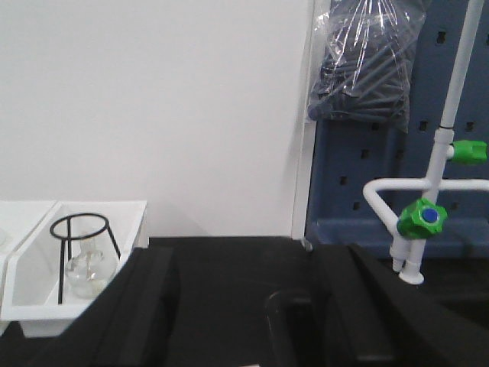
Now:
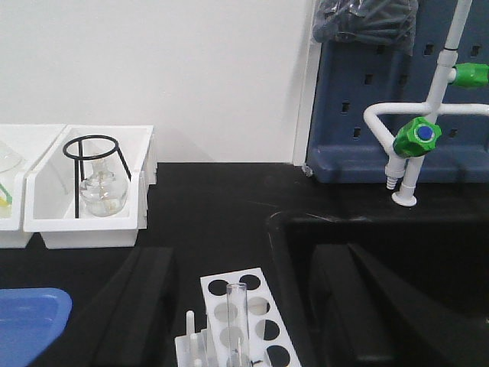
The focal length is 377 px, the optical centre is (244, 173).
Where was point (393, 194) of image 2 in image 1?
[400, 273]
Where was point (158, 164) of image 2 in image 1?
[150, 239]
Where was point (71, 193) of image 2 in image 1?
[55, 275]
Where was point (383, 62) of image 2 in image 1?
[378, 137]
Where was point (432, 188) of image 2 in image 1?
[438, 263]
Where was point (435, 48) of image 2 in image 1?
[430, 125]
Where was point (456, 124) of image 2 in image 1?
[457, 197]
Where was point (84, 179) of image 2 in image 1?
[71, 259]
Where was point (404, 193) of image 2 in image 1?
[410, 271]
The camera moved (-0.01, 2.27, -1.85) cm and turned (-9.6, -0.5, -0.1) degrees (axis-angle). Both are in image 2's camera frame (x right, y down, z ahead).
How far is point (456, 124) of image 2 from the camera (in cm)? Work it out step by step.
Match in image 1: (457, 197)
Lens distortion: small
Corrected for the turn = (457, 197) rotated by (9.6, 0.5, 0.1) degrees = (462, 134)
Shift in y = 134 − 124 = 10 px
Pixels from centre = 134 − 173 = -39 px
Depth = (focal length × move down − pixels from centre × move ahead) ÷ shift = (377 × 2.27 − (-39) × (-1.85)) ÷ 10 = (855.79 − 72.15) ÷ 10 = 783.64 ÷ 10 = 78.4 cm
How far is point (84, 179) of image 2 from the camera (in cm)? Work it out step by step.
Match in image 1: (71, 259)
Lens distortion: small
Corrected for the turn = (71, 259) rotated by (9.6, 0.5, 0.1) degrees = (79, 194)
Shift in y = 194 − 179 = 15 px
Pixels from centre = 194 − 173 = 21 px
Depth = (focal length × move down − pixels from centre × move ahead) ÷ shift = (377 × 2.27 − 21 × (-1.85)) ÷ 15 = (855.79 − (-38.85)) ÷ 15 = 894.64 ÷ 15 = 59.6 cm
